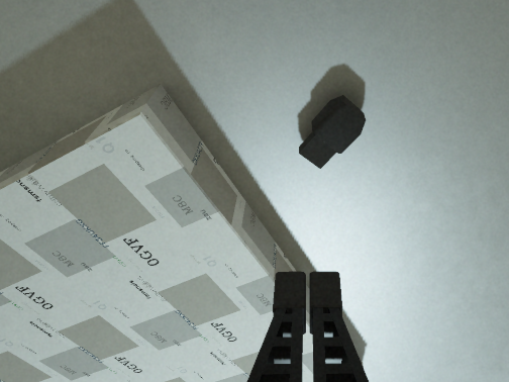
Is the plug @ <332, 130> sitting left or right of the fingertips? right
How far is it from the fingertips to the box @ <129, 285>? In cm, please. 14.0
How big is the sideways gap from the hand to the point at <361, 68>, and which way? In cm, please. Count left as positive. -2.5
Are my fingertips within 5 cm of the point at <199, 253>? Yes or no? No.
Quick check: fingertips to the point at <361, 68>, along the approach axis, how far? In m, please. 0.102
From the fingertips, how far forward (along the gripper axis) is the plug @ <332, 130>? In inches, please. 3.5
